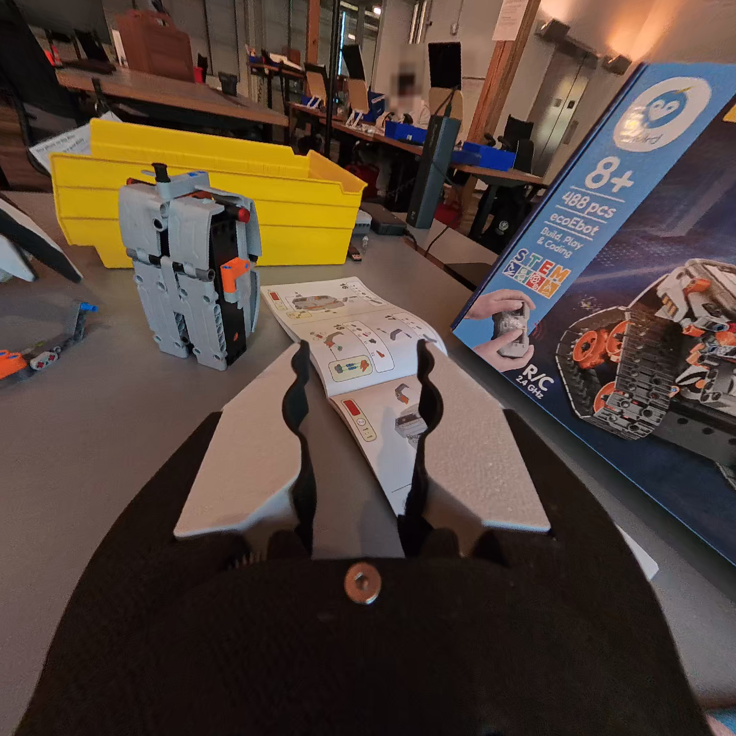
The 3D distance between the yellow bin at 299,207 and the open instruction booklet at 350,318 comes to 151 mm.
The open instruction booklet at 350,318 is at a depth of 300 mm.
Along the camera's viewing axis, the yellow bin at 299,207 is 345 mm out.
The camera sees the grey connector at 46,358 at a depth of 208 mm.
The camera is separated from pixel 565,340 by 224 mm.
